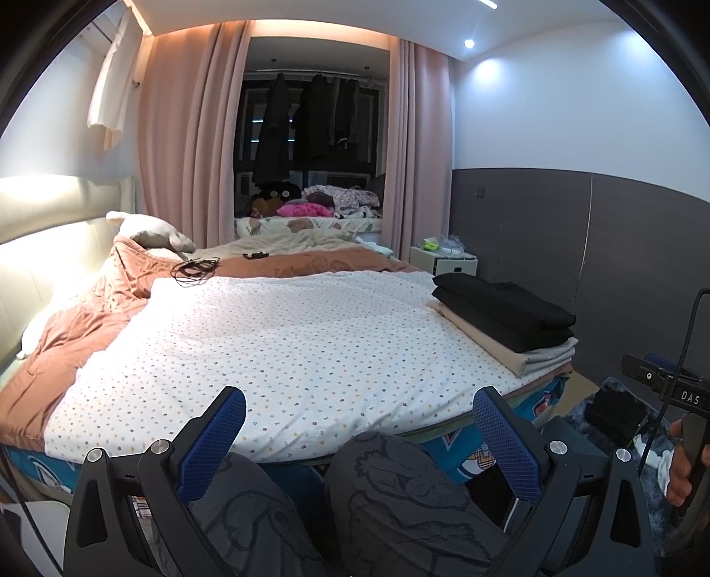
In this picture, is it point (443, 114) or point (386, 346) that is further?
point (443, 114)

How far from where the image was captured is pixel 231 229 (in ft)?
5.690

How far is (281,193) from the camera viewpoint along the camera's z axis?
2.301 meters

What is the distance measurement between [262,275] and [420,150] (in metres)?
1.595

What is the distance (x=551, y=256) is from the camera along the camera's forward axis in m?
1.320

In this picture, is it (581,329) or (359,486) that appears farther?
(581,329)

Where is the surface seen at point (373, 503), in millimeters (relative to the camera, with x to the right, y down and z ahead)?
(20, 223, 252)

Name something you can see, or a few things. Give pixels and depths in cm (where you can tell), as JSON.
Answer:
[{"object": "orange blanket", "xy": [89, 320]}, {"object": "plush toy", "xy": [155, 231], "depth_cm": 106.2}, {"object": "black cable", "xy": [195, 269]}, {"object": "dotted white quilt", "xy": [275, 337], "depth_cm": 64.7}]

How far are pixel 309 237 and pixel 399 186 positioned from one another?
84.1cm

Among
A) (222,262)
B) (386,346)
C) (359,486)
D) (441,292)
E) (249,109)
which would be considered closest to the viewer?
(359,486)

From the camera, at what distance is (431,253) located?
1.922 meters

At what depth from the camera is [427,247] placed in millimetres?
1978

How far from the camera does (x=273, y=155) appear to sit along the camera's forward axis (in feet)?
6.222

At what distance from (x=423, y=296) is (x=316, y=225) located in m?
1.252

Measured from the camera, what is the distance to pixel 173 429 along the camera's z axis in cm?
33.5

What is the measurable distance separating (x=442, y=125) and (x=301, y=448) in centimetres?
238.5

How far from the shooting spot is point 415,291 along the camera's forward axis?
1.037 metres

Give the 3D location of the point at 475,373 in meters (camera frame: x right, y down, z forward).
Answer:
(0.265, 0.148, 0.548)
